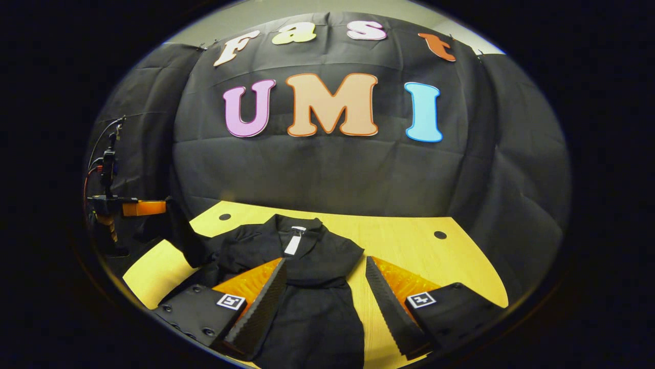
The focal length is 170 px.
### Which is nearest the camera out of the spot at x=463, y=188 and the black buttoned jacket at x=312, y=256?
The black buttoned jacket at x=312, y=256

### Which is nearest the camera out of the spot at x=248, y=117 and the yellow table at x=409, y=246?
The yellow table at x=409, y=246

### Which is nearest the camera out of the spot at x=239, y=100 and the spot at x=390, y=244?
The spot at x=390, y=244

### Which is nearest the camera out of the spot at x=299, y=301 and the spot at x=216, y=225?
The spot at x=299, y=301

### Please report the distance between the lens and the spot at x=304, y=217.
66 centimeters

